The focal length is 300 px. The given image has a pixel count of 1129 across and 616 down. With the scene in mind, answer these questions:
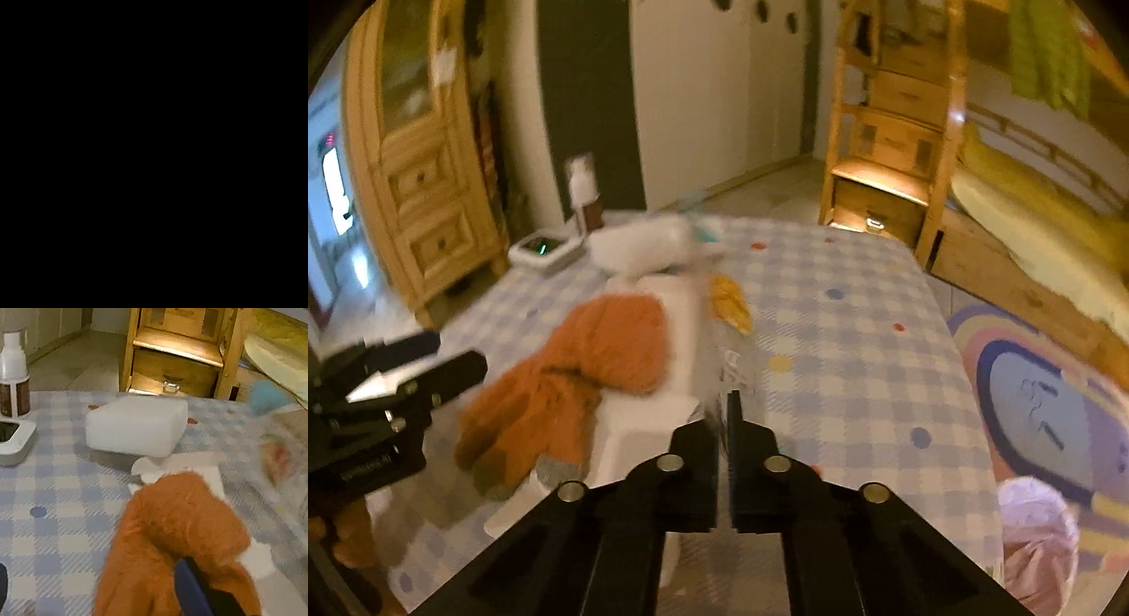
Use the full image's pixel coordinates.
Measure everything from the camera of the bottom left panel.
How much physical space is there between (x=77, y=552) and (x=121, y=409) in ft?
0.420

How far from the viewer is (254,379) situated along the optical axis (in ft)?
4.120

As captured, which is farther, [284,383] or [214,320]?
[214,320]

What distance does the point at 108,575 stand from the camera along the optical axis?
159 millimetres

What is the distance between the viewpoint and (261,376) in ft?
4.071

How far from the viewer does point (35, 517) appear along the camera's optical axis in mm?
190

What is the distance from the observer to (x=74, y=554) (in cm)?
17.3

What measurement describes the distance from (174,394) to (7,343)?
4.226ft

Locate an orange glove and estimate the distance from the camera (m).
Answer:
(155, 553), 0.172 m

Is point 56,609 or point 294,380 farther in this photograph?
point 294,380

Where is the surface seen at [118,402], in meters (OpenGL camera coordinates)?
(-0.031, 0.056, -0.277)

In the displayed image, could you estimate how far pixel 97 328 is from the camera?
8.384ft

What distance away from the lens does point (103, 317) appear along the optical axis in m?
2.498

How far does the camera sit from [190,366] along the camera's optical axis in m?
1.415

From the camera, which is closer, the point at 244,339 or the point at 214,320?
the point at 244,339

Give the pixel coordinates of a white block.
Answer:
(135, 424)

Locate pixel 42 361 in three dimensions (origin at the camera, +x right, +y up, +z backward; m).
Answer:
(-0.653, 0.634, -1.703)

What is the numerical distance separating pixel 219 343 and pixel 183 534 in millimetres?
1527

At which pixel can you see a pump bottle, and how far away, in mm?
(12, 375), 265 mm

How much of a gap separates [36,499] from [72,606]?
0.088 meters
